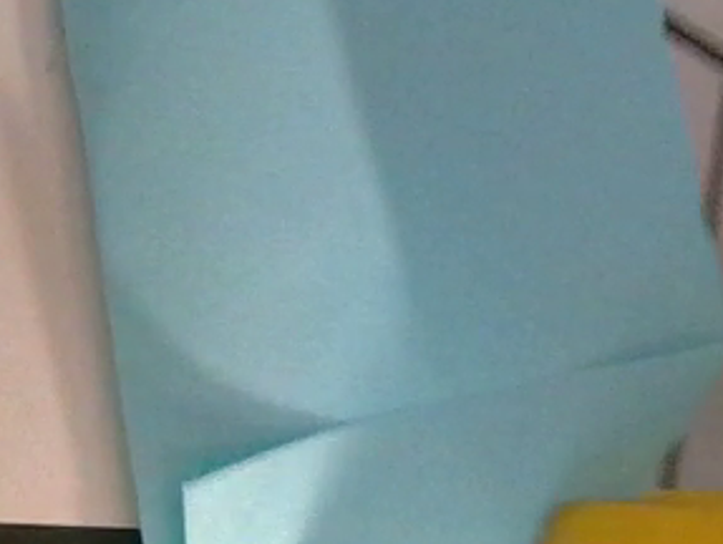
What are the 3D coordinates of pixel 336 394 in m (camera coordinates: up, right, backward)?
(-0.018, -0.004, -0.143)

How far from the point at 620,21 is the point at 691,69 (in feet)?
0.08

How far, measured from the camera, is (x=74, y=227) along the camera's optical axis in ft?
0.39

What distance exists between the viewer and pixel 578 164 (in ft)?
0.57

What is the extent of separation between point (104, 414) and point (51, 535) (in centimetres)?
1.5

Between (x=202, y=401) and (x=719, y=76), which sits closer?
(x=202, y=401)

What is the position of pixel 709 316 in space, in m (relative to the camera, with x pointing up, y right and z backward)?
(-0.009, 0.071, -0.202)

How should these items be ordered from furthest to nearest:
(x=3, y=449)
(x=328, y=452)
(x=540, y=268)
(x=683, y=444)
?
(x=683, y=444) → (x=540, y=268) → (x=328, y=452) → (x=3, y=449)

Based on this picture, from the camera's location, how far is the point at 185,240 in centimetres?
12.6

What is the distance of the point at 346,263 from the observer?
0.14 metres

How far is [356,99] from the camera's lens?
0.14 metres

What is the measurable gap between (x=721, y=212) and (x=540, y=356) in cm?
6.1

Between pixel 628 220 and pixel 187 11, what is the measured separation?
95 mm

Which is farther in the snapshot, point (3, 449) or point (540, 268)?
point (540, 268)

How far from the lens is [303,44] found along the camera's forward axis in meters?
0.14

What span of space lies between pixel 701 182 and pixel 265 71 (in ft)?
0.34

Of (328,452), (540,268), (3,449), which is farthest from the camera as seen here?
(540,268)

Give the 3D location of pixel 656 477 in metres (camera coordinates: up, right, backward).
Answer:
(-0.040, 0.058, -0.192)

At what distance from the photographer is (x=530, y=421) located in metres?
0.17

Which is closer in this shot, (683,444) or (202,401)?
(202,401)

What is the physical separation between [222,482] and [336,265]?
3.4cm

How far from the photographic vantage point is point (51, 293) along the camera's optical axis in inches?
4.56

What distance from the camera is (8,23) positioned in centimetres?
11.1
